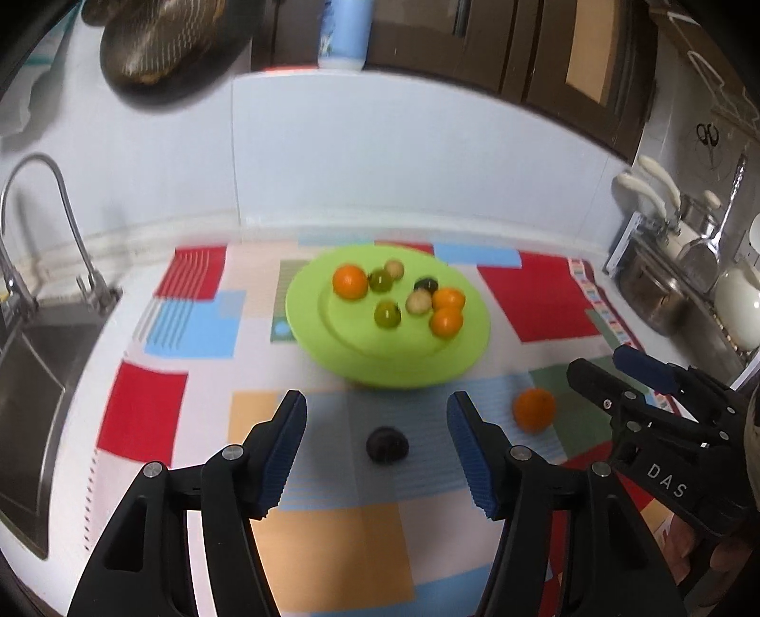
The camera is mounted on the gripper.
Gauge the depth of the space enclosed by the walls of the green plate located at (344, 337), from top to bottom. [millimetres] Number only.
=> 15
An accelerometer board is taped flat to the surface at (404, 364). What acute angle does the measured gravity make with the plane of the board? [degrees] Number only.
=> 72
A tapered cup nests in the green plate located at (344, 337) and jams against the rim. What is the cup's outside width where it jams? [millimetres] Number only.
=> 196
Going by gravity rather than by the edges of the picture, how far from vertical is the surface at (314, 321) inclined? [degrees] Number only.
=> 71
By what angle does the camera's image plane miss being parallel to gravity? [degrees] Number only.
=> 42
